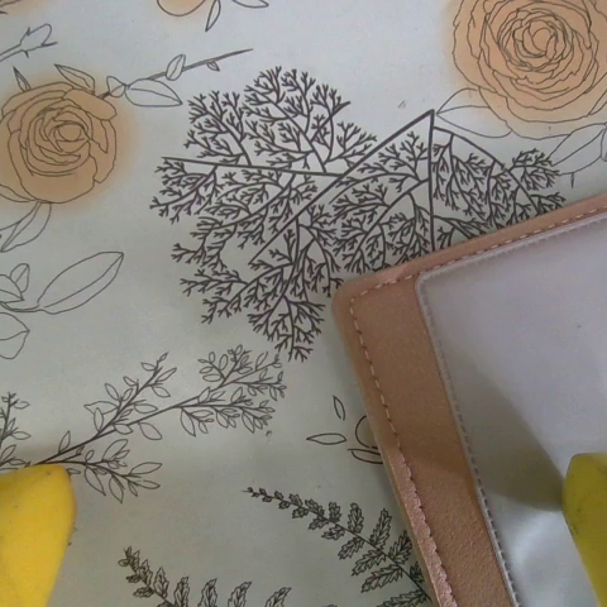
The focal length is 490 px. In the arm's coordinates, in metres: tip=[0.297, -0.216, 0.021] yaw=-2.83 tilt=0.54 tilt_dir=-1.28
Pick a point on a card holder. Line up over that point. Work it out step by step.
Card holder: pixel (533, 344)
Spot straight below the gripper: (316, 475)
Error right in the picture ≈ 0.044 m
Error up in the picture ≈ 0.026 m
Picture right, in the arm's axes = (cos(yaw), sin(yaw)) = (cos(-2.83), sin(-2.83)) = (-0.952, -0.307)
Picture up, in the arm's axes = (-sin(yaw), cos(yaw)) = (0.307, -0.952)
Move = error right · picture right + error up · picture up = 0.044 · (-0.952, -0.307) + 0.026 · (0.307, -0.952) = (-0.034, -0.038) m
Goal = tip + move = (0.297, -0.216) + (-0.034, -0.038) = (0.263, -0.254) m
Length of the move = √((-0.034)² + (-0.038)²) = 0.051 m
Lined up already (within 0.02 m)? 0.051 ≥ 0.02, so no
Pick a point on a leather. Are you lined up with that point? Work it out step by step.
Leather: pixel (377, 310)
Spot straight below the gripper: (316, 475)
Error right in the picture ≈ 0.012 m
Error up in the picture ≈ 0.033 m
Picture right, in the arm's axes = (cos(yaw), sin(yaw)) = (cos(-2.83), sin(-2.83)) = (-0.952, -0.307)
Picture up, in the arm's axes = (-sin(yaw), cos(yaw)) = (0.307, -0.952)
Move = error right · picture right + error up · picture up = 0.012 · (-0.952, -0.307) + 0.033 · (0.307, -0.952) = (-0.001, -0.035) m
Goal = tip + move = (0.297, -0.216) + (-0.001, -0.035) = (0.296, -0.251) m
Length of the move = √((-0.001)² + (-0.035)²) = 0.035 m
Lined up (within 0.02 m)? 0.035 ≥ 0.02, so no
